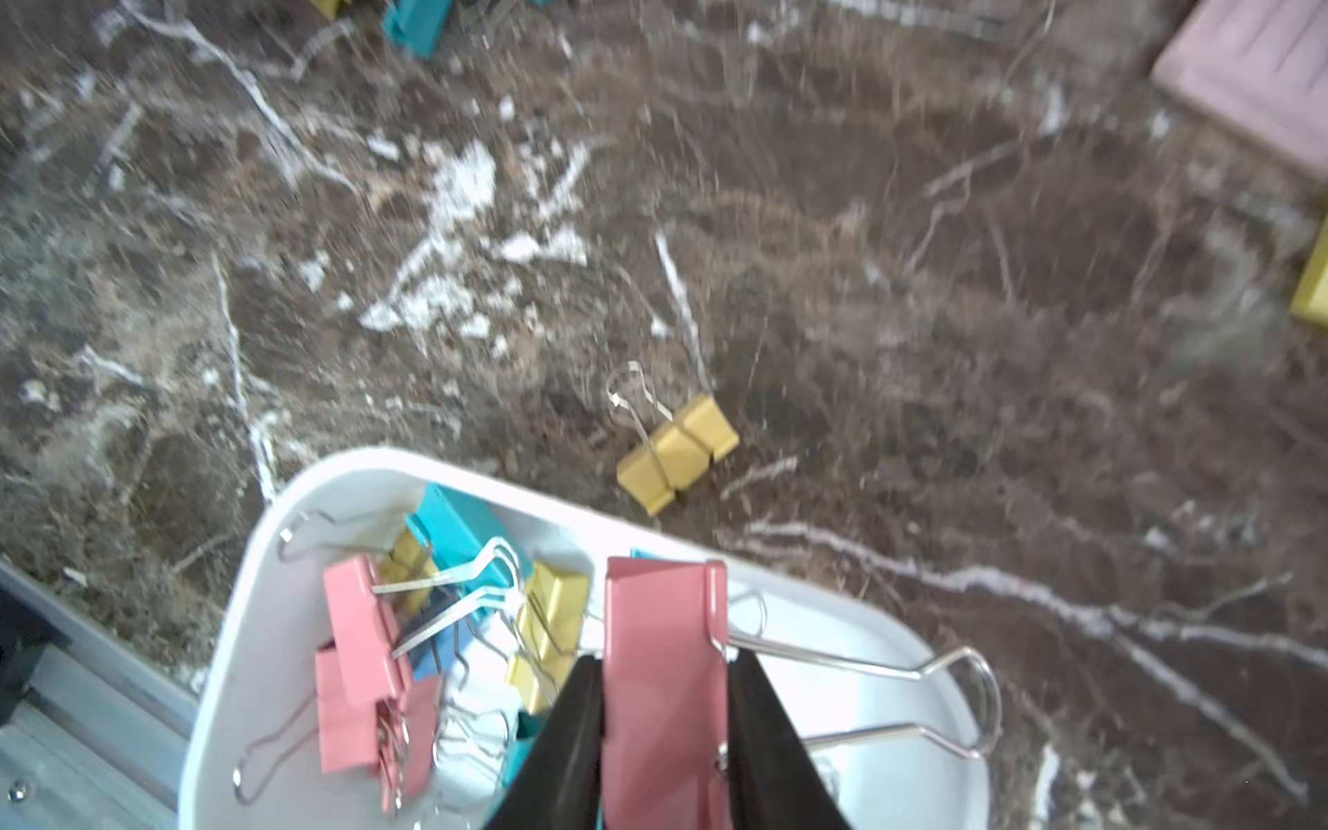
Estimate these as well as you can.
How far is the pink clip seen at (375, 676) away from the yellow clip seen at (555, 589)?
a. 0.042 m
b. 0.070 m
b
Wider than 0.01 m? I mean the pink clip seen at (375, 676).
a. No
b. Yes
b
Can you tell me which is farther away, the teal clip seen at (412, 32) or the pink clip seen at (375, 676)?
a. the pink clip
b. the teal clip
b
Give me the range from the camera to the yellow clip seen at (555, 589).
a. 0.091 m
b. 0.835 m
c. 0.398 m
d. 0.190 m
d
